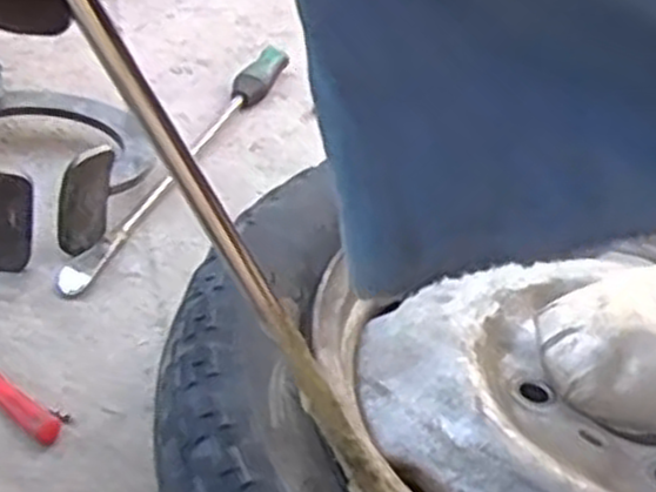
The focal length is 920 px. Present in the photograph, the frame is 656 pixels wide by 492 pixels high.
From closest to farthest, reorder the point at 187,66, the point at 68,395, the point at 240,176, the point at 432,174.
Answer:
the point at 432,174, the point at 68,395, the point at 240,176, the point at 187,66

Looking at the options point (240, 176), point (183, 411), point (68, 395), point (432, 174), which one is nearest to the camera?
point (432, 174)

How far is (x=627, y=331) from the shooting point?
0.461 meters

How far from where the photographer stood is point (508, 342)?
498 millimetres

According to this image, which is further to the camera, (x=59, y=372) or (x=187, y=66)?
(x=187, y=66)

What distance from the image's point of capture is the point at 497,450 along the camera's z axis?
1.379 ft

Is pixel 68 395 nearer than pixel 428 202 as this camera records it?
No

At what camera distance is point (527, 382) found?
1.567ft

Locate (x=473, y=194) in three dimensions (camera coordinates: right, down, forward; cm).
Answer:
(5.3, -1.9, 34.4)

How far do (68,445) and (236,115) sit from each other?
38.5 cm

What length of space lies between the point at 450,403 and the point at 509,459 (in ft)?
0.126

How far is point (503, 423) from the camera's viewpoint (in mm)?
434

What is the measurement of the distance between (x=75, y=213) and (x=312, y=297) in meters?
0.196

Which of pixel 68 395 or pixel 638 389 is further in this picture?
pixel 68 395

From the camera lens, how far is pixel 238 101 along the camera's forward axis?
786mm

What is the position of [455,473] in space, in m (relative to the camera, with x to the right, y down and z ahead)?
(0.055, 0.099, 0.412)

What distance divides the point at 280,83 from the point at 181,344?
45.2cm

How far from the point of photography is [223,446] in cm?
38.2

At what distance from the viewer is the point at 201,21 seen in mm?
946

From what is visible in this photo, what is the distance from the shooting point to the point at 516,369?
0.485 meters

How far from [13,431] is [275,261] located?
162mm

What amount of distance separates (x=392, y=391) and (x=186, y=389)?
0.104 m

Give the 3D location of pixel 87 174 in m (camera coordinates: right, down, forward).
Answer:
(-0.154, -0.046, 0.576)
